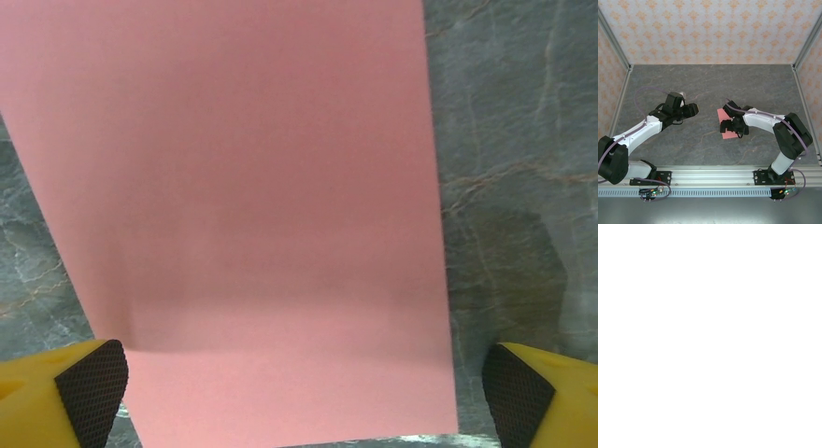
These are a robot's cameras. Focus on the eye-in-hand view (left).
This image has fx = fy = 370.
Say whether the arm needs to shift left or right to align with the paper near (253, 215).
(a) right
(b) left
b
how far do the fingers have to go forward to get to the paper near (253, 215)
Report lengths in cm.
1.1 centimetres.
